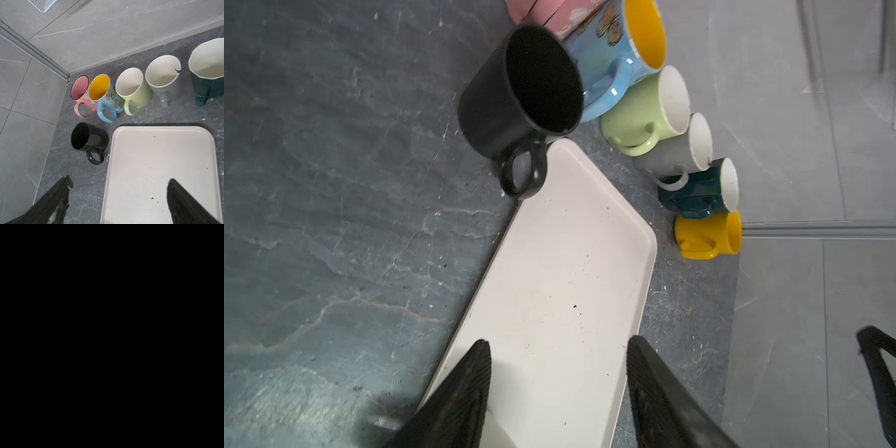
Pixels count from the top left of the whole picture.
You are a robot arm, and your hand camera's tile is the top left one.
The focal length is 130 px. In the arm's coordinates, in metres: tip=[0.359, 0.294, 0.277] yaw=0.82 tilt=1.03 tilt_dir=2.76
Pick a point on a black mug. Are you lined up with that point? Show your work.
Black mug: at (88, 139)
Going straight down, the gripper lands at: (174, 179)
Offset right in the picture ≈ -0.192 m
Offset up in the picture ≈ 0.096 m
Picture right, in the arm's axes = (cos(yaw), sin(yaw)) = (cos(0.82), sin(0.82)) = (0.682, 0.731)
Picture up, in the arm's axes = (-sin(yaw), cos(yaw)) = (-0.731, 0.682)
Move = offset right × picture right + offset up × picture up = -0.192 × (0.682, 0.731) + 0.096 × (-0.731, 0.682) = (-0.201, -0.075) m
Target = tip + move = (0.359, 0.294) + (-0.201, -0.075) = (0.158, 0.219) m
Distance to move = √((-0.201)² + (-0.075)²) = 0.215 m
Lined up (within 0.02 m)? 0.215 ≥ 0.02, so no
